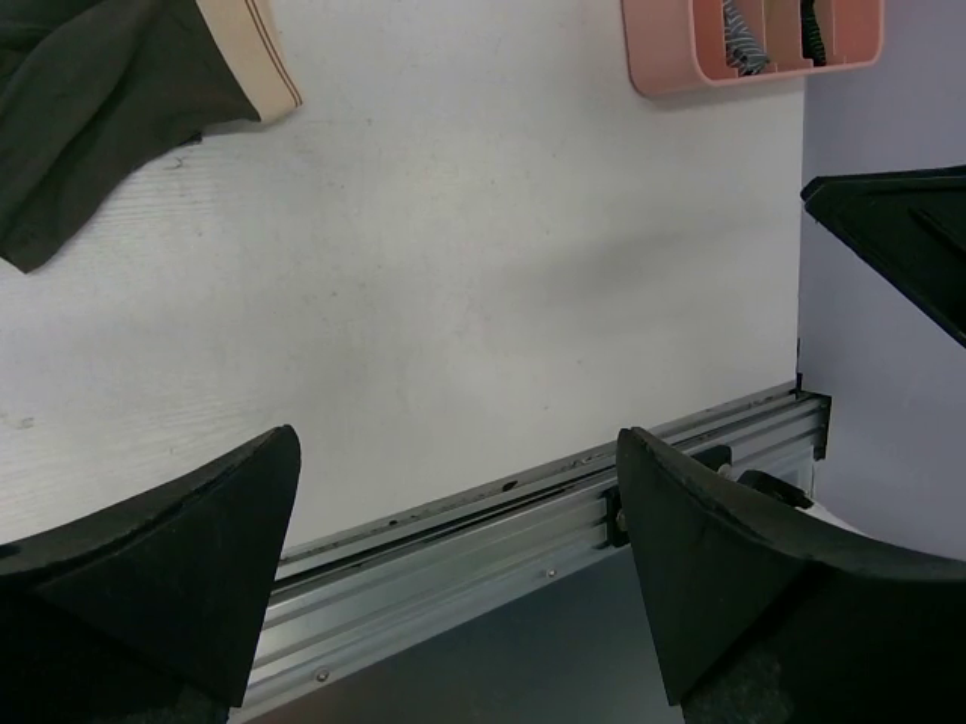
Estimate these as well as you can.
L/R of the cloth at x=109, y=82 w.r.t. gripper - left
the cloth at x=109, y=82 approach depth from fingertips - 25.1 cm
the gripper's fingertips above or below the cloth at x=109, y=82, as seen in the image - below
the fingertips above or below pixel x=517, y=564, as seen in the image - above
